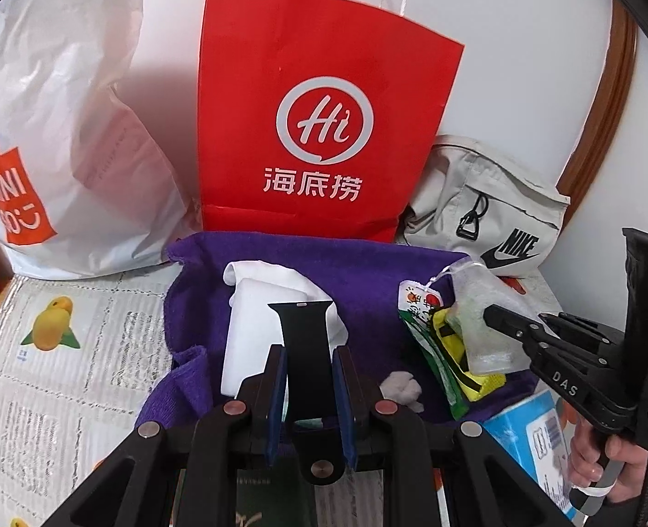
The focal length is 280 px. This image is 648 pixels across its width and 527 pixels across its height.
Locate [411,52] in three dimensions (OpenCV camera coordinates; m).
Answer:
(0.077, -0.182, 0.184)

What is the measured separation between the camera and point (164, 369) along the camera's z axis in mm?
191

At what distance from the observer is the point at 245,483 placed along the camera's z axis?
0.106 metres

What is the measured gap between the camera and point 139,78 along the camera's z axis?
9.12 inches

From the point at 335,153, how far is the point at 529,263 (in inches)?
14.85

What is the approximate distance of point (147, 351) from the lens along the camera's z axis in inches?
7.79

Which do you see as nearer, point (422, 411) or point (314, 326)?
point (314, 326)

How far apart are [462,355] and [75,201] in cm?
36.7

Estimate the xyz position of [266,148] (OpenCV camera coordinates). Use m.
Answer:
(-0.050, -0.104, 0.235)

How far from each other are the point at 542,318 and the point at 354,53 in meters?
0.258

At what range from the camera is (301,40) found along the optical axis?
170 mm

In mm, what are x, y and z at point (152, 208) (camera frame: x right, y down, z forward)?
(-159, -54, 226)

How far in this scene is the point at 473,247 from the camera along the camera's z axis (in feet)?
1.124

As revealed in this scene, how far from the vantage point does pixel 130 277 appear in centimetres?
24.3

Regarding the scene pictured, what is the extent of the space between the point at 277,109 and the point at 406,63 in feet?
0.393

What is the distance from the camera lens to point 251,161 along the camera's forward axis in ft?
0.798

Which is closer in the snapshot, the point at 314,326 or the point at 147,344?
the point at 314,326

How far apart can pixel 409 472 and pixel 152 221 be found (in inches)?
10.75

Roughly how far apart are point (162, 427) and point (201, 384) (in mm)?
109

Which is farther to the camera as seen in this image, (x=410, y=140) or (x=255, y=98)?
(x=410, y=140)

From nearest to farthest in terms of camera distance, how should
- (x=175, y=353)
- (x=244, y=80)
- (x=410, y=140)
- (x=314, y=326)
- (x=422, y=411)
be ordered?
(x=314, y=326)
(x=175, y=353)
(x=244, y=80)
(x=422, y=411)
(x=410, y=140)

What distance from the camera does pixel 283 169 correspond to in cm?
25.2

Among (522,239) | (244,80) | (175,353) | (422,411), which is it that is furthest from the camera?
(522,239)
